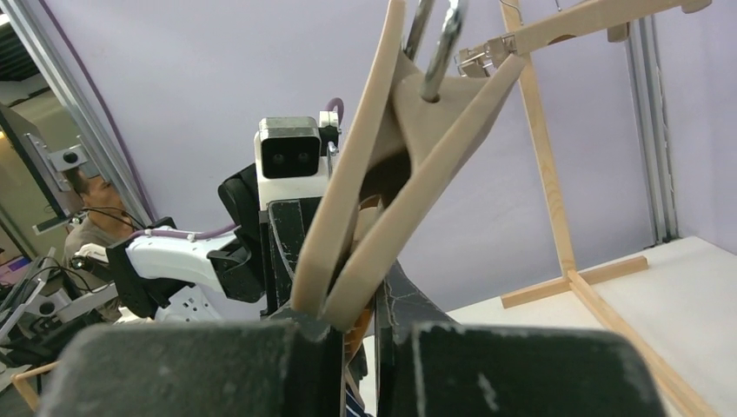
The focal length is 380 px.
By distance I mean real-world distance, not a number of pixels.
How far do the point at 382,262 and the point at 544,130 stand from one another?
625 millimetres

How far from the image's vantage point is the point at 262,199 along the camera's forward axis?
11.20 inches

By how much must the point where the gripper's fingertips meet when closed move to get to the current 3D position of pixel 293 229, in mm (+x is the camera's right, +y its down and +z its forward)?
(-49, -3, 112)

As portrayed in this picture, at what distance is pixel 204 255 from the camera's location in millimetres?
427

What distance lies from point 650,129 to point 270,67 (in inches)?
28.88

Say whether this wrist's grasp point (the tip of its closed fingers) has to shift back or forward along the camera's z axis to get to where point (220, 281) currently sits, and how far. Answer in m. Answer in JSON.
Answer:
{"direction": "forward", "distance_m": 0.265}

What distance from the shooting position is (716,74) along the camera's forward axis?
1.886 feet

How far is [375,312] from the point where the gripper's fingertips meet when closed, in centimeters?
6.8

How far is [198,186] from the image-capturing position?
0.788 metres

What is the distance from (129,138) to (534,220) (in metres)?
0.854

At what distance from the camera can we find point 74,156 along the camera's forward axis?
740mm

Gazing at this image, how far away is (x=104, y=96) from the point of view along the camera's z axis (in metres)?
0.732

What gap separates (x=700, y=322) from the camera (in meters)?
0.555

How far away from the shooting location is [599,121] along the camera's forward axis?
2.391 ft

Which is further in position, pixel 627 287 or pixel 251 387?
pixel 627 287

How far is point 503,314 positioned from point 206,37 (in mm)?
768

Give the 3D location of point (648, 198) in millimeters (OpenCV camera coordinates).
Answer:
(583, -23, 769)

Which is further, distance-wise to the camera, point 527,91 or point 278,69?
point 278,69

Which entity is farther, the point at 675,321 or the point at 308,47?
the point at 308,47

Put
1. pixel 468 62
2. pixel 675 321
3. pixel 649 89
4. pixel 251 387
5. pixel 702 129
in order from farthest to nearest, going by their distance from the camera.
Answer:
1. pixel 649 89
2. pixel 702 129
3. pixel 675 321
4. pixel 468 62
5. pixel 251 387

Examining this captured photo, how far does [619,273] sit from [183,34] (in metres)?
0.929

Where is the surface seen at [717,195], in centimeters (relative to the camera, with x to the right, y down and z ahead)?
(60.8, -2.4, 64.6)

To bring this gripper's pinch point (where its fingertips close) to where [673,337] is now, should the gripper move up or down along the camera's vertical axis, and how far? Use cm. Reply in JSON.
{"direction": "down", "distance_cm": 17.1}

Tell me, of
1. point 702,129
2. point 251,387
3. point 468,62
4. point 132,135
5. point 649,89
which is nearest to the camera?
point 251,387

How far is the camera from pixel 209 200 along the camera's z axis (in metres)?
0.796

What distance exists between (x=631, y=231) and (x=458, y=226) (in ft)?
1.222

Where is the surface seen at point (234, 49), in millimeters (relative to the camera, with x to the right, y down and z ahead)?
(-247, -301, 698)
